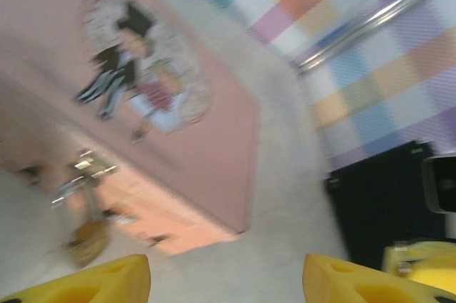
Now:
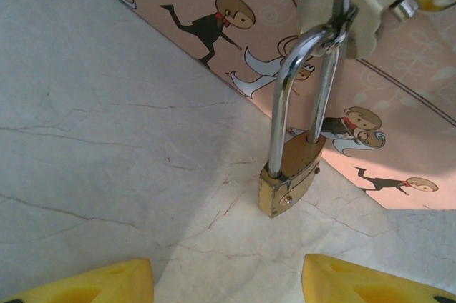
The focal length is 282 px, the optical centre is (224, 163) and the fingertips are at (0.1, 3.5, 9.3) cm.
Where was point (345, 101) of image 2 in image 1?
[108, 202]
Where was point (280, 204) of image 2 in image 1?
[80, 259]
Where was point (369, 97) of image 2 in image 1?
[117, 198]
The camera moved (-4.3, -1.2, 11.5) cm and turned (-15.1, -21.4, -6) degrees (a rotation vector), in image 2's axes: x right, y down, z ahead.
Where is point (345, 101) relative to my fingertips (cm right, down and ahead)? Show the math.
Match in image 1: (108, 202)
Lens distortion: small
Without the rotation = (108, 202) rotated by (15.1, 21.4, 6) degrees = (220, 120)
Shift in x = 220 − 345 = -125 px
Pixels from centre = 220 − 224 = -4 px
Depth = (focal length × move right − pixels from centre × move ahead) / shift = (282 × (-4.3) − (-4) × 11.5) / (-125) = (-1212.6 − (-46)) / (-125) = -1166.6 / (-125) = 9.3 cm
Right of the camera = (x − centre x) × depth / focal length = (345 − 224) × 9.3 / 282 = 4.0 cm
Down from the camera = (y − centre y) × depth / focal length = (101 − 163) × 9.3 / 282 = -2.0 cm
Offset = (right, down, depth) − fingertips = (4.0, -2.0, 9.3) − (0.1, 3.5, 9.3) = (3.9, -5.5, 0.0) cm
Would closing now pinch that exact spot? no
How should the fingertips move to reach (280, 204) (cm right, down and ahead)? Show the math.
Match in image 1: (80, 259)
Lens distortion: small
Without the rotation = (80, 259) rotated by (15.1, 21.4, 6) degrees = (196, 167)
Shift in x = 196 − 280 = -84 px
Pixels from centre = 196 − 224 = -28 px
Depth = (focal length × move right − pixels from centre × move ahead) / shift = (282 × (-4.3) − (-28) × 11.5) / (-84) = (-1212.6 − (-322)) / (-84) = -890.6 / (-84) = 10.6 cm
Right of the camera = (x − centre x) × depth / focal length = (280 − 224) × 10.6 / 282 = 2.1 cm
Down from the camera = (y − centre y) × depth / focal length = (204 − 163) × 10.6 / 282 = 1.5 cm
Offset = (right, down, depth) − fingertips = (2.1, 1.5, 10.6) − (0.1, 3.5, 9.3) = (2.0, -2.0, 1.3) cm
Would closing now pinch that exact spot? no
